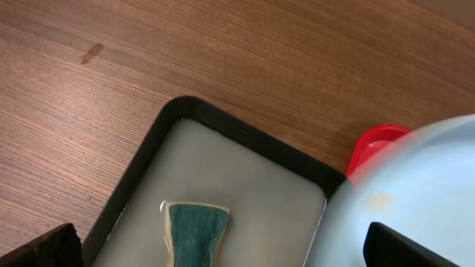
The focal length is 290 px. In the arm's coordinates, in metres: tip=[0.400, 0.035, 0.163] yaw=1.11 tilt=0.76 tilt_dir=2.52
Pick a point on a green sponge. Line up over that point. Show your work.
Green sponge: at (192, 247)
Where the gripper would land: (195, 229)
Error right in the picture ≈ -0.002 m
Error up in the picture ≈ -0.014 m
Picture right, in the arm's axes = (cos(yaw), sin(yaw)) = (cos(1.11), sin(1.11)) = (0.445, 0.896)
Picture up, in the arm's axes = (-sin(yaw), cos(yaw)) = (-0.896, 0.445)
Move = error right × picture right + error up × picture up = -0.002 × (0.445, 0.896) + (-0.014) × (-0.896, 0.445) = (0.012, -0.008) m
Target = tip + move = (0.400, 0.035) + (0.012, -0.008) = (0.412, 0.027) m
Distance to move = √(0.012² + (-0.008)²) = 0.014 m
Lined up before the move (within 0.02 m)? 0.014 < 0.02, so yes
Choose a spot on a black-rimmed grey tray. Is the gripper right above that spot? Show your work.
Black-rimmed grey tray: at (249, 167)
Where the gripper would land: (195, 229)
Error right in the picture ≈ 0.053 m
Error up in the picture ≈ 0.058 m
Picture right, in the arm's axes = (cos(yaw), sin(yaw)) = (cos(1.11), sin(1.11)) = (0.445, 0.896)
Picture up, in the arm's axes = (-sin(yaw), cos(yaw)) = (-0.896, 0.445)
Move = error right × picture right + error up × picture up = 0.053 × (0.445, 0.896) + 0.058 × (-0.896, 0.445) = (-0.028, 0.073) m
Target = tip + move = (0.400, 0.035) + (-0.028, 0.073) = (0.372, 0.108) m
Distance to move = √((-0.028)² + 0.073²) = 0.078 m
Lined up (within 0.02 m)? 0.078 ≥ 0.02, so no
